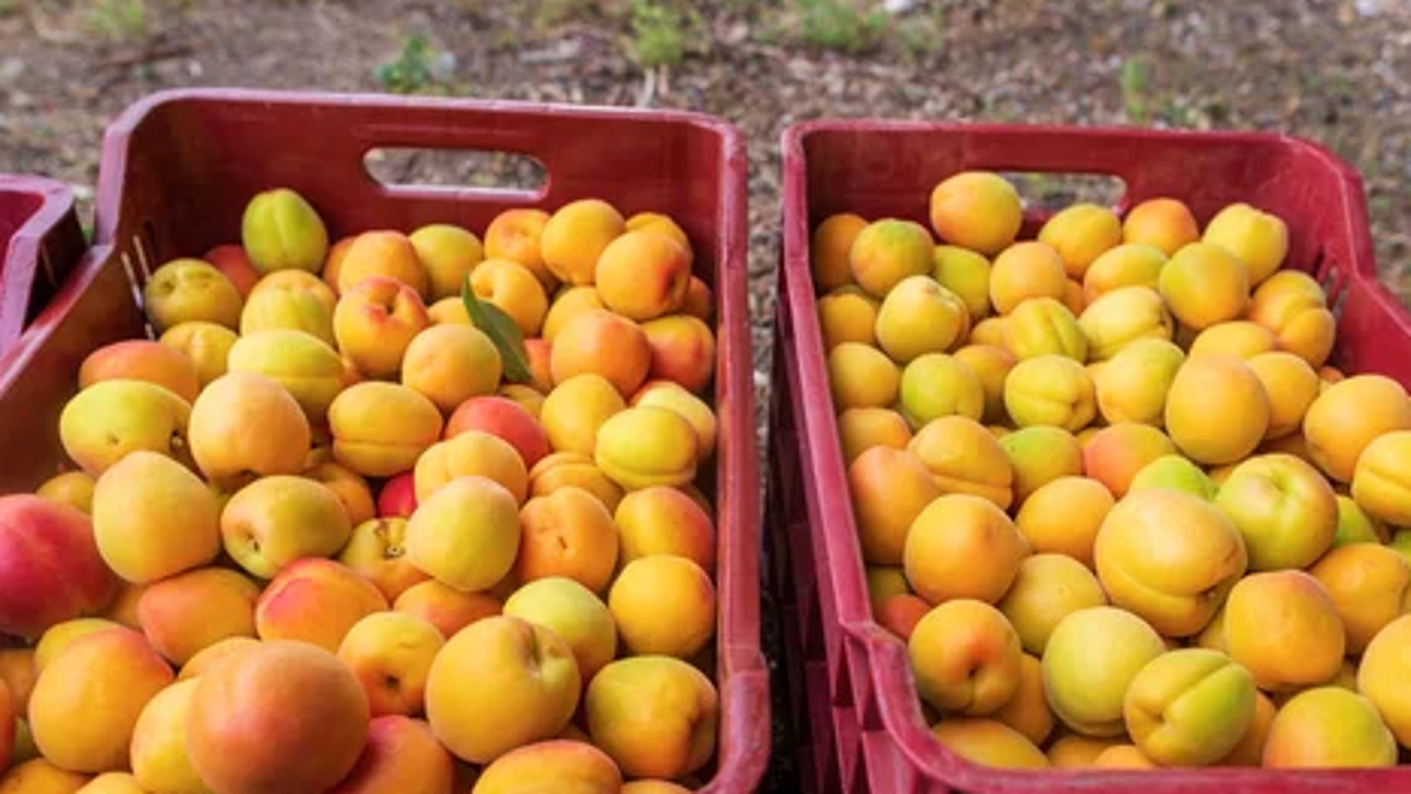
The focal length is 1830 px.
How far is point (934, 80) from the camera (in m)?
1.182
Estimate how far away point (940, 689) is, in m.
0.492
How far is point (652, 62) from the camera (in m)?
1.151
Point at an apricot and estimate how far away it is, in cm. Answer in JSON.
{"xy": [277, 725], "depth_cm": 44.1}
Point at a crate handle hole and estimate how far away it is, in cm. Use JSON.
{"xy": [458, 171], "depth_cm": 107.4}
